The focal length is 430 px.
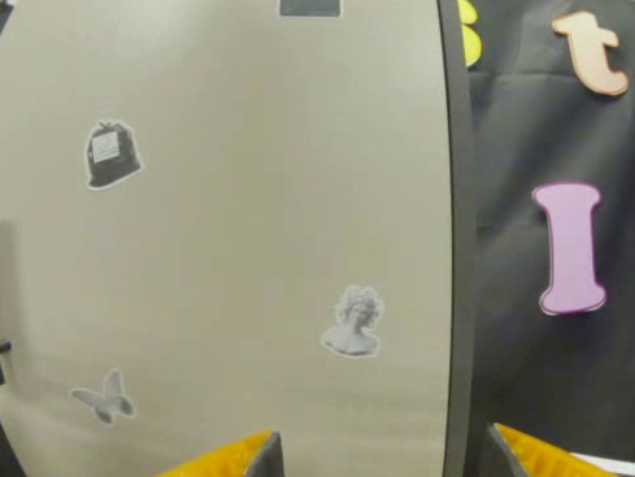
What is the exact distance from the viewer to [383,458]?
0.220m

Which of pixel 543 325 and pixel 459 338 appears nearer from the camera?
pixel 459 338

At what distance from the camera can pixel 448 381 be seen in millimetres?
223

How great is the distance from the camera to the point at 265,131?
0.725ft

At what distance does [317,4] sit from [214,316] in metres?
0.222

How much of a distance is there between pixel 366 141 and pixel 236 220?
86 millimetres

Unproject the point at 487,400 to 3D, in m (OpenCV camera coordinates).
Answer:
(0.332, 0.363, 0.711)

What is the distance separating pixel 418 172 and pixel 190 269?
0.140 m

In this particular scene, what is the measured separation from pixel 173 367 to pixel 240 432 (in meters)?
0.059

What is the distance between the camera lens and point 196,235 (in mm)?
219

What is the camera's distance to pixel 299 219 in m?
0.221

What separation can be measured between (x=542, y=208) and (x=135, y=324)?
0.774 meters

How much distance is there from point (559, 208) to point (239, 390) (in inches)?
29.95

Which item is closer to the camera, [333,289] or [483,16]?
[333,289]

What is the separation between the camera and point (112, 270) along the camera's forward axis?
0.713 feet

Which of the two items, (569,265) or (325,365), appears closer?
(325,365)

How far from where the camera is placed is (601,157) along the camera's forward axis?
75.2 cm

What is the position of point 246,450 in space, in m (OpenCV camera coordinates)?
(-0.027, 0.082, 0.125)

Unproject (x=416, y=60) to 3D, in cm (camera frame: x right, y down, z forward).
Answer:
(5.6, -12.5, 22.7)

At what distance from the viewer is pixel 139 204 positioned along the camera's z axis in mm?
218

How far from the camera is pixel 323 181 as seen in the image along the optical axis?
0.729 feet
